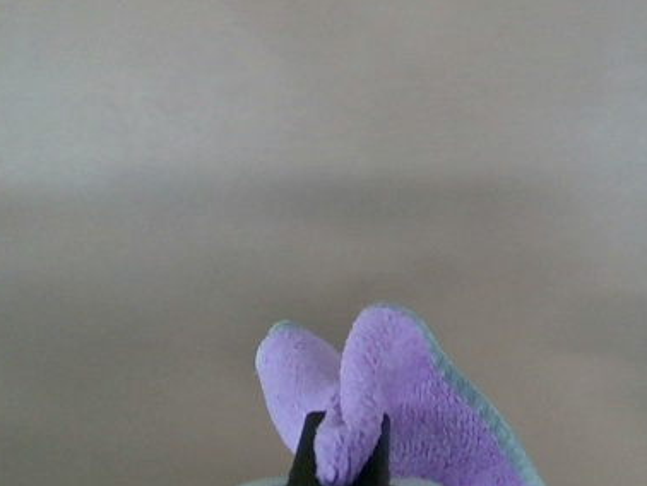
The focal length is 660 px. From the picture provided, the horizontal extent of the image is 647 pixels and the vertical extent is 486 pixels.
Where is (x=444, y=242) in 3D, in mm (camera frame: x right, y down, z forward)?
(81, -1, 439)

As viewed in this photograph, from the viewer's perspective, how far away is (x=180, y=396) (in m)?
0.52

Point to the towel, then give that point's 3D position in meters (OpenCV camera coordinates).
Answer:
[391, 414], at (0.016, 0.039, 0.154)

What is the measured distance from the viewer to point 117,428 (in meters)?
0.54

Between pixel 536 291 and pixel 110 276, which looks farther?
pixel 110 276

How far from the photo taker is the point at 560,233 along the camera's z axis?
41.3 centimetres

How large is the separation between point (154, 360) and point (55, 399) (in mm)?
95

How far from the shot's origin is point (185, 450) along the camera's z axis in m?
0.52

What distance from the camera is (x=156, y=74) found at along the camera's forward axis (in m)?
0.49

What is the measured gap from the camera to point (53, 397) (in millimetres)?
551

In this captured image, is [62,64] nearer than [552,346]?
No

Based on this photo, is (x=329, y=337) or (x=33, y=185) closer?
(x=329, y=337)

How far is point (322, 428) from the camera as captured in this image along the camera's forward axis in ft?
0.49

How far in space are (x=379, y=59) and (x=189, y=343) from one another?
0.25 meters

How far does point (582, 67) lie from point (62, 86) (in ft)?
1.25

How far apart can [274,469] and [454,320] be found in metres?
0.17

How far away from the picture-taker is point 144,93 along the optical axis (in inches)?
19.62

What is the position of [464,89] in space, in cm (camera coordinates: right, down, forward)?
(9.2, -10.0, 42.3)
